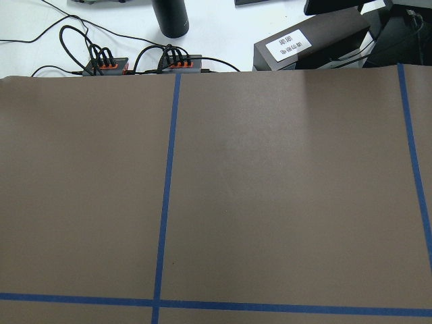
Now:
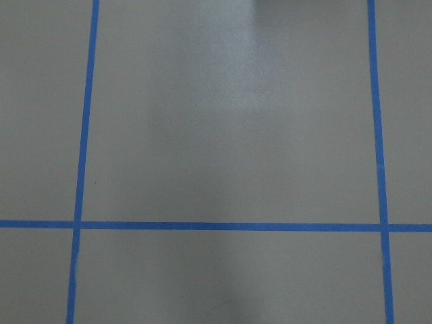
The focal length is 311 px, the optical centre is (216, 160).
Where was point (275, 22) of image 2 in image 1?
[325, 125]
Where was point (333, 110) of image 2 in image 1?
[383, 201]
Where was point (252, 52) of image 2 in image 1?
[308, 150]
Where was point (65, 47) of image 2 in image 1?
[148, 144]
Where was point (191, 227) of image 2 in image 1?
[261, 308]
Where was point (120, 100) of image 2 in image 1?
[195, 189]
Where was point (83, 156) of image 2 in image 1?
[162, 239]
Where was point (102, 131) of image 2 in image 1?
[180, 216]
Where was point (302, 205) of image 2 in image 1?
[363, 289]
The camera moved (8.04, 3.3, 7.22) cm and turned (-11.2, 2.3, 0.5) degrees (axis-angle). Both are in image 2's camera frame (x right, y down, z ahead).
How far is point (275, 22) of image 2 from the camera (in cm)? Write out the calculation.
Same point in image 1: (325, 125)
Lens distortion: small
Corrected for the turn = (325, 125) rotated by (11.2, -2.3, -0.5) degrees = (315, 61)
Disparity in x = 315 − 275 = 40 px
Pixels from centre = 315 − 216 = 99 px
Depth = (focal length × move right − pixels from centre × move ahead) / disparity = (311 × 8.04 − 99 × 7.22) / 40 = (2500.44 − 714.78) / 40 = 1785.66 / 40 = 44.6 cm
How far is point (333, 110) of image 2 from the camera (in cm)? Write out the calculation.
Same point in image 1: (383, 201)
Lens distortion: small
Corrected for the turn = (383, 201) rotated by (11.2, -2.3, -0.5) degrees = (366, 138)
Disparity in x = 366 − 333 = 33 px
Pixels from centre = 366 − 216 = 150 px
Depth = (focal length × move right − pixels from centre × move ahead) / disparity = (311 × 8.04 − 150 × 7.22) / 33 = (2500.44 − 1083) / 33 = 1417.44 / 33 = 43.0 cm
